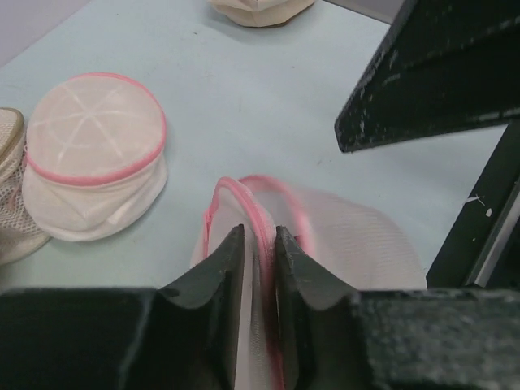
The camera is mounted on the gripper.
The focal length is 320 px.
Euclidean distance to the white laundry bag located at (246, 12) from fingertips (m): 0.437
